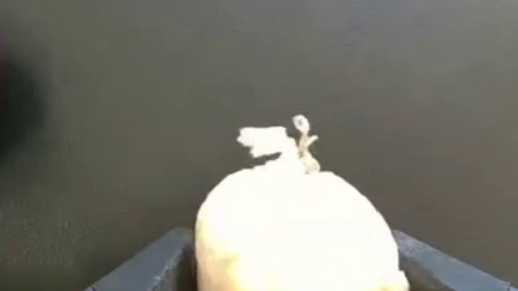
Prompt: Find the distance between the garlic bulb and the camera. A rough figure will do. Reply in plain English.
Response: Approximately 3 inches.

